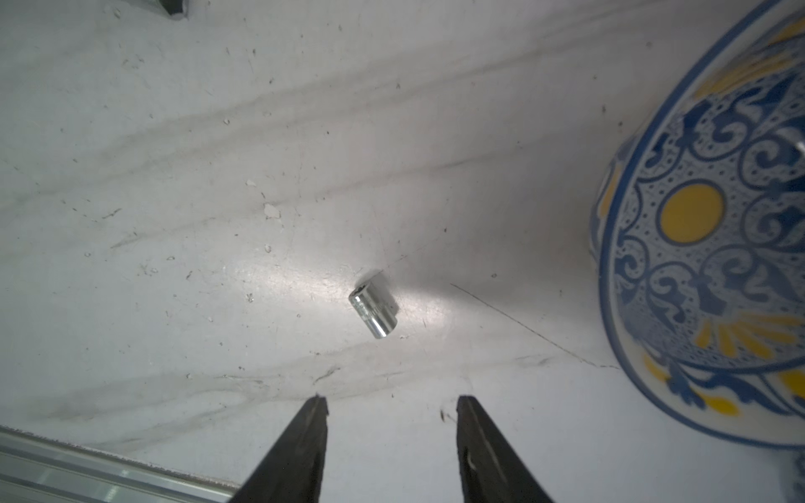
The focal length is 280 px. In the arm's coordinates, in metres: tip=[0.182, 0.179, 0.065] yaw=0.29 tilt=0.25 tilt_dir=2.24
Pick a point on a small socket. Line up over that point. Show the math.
Small socket: at (374, 310)
Where the gripper would land: (405, 328)
Offset right in the image ≈ -0.014 m
Offset up in the image ≈ 0.013 m
Image right, in the arm's axes = (cos(yaw), sin(yaw)) = (cos(0.29), sin(0.29)) = (0.958, 0.286)
Image up, in the arm's axes = (-sin(yaw), cos(yaw)) = (-0.286, 0.958)
Move = offset right × image right + offset up × image up = -0.014 × (0.958, 0.286) + 0.013 × (-0.286, 0.958) = (-0.017, 0.008) m
New position = tip + move = (0.182, 0.179) + (-0.017, 0.008) = (0.165, 0.187) m
Distance to move = √((-0.017)² + 0.008²) = 0.019 m
Already lined up (within 0.02 m)? 0.019 < 0.02, so yes
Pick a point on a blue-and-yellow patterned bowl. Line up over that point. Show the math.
Blue-and-yellow patterned bowl: at (705, 243)
Where the gripper would land: (405, 328)
Offset right in the image ≈ 0.125 m
Offset up in the image ≈ 0.048 m
Image right, in the arm's axes = (cos(yaw), sin(yaw)) = (cos(0.29), sin(0.29)) = (0.958, 0.286)
Image up, in the arm's axes = (-sin(yaw), cos(yaw)) = (-0.286, 0.958)
Move = offset right × image right + offset up × image up = 0.125 × (0.958, 0.286) + 0.048 × (-0.286, 0.958) = (0.106, 0.082) m
New position = tip + move = (0.182, 0.179) + (0.106, 0.082) = (0.288, 0.261) m
Distance to move = √(0.106² + 0.082²) = 0.134 m
Already lined up (within 0.02 m)? 0.134 ≥ 0.02, so no
